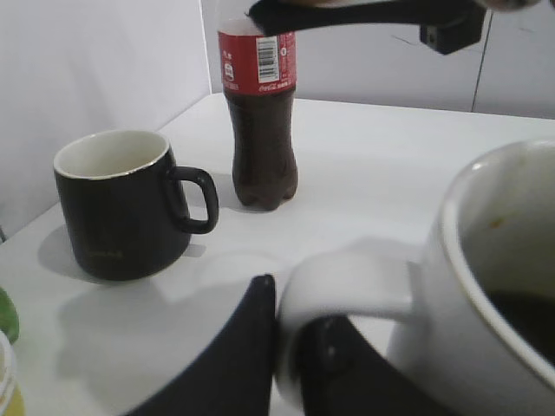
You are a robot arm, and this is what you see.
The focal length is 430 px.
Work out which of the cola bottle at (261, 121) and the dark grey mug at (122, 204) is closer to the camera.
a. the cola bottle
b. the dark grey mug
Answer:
b
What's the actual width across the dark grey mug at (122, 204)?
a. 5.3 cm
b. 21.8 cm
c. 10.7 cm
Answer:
c
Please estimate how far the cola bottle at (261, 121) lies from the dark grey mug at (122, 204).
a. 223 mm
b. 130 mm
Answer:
b
